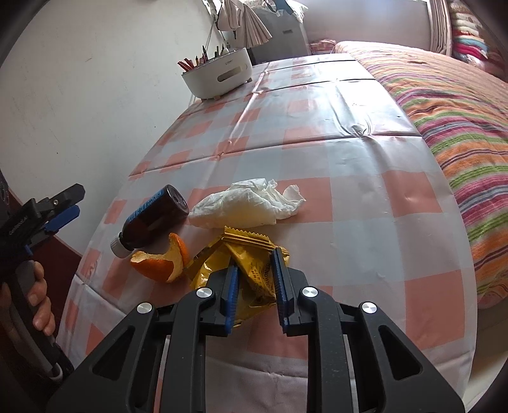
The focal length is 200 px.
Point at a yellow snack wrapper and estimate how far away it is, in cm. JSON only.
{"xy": [244, 263], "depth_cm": 10.2}
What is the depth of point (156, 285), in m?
0.174
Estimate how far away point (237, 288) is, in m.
0.091
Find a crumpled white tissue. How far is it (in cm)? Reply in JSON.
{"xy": [248, 203], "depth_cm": 15.7}
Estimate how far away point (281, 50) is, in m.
1.415
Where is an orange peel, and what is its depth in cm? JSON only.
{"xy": [163, 261], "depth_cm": 15.7}
